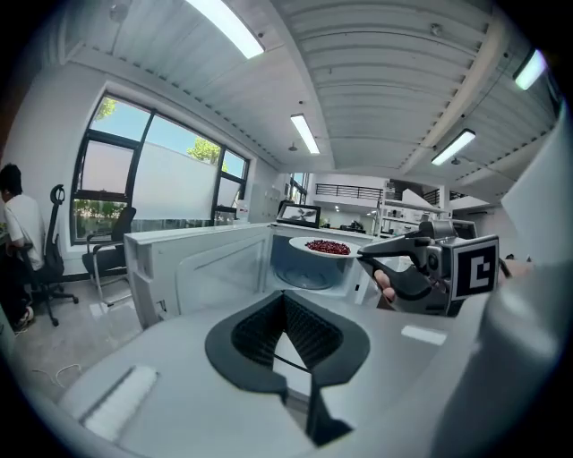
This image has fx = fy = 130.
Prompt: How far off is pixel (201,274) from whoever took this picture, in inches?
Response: 5.8 in from the camera.

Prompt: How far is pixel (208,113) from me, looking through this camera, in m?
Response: Around 1.840 m.

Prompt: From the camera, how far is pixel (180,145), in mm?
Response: I'd say 1877 mm.

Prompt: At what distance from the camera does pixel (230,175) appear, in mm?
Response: Maybe 3132 mm.

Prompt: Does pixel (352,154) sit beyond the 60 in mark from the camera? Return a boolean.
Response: True

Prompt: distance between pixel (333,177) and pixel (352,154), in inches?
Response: Around 80.6 in.

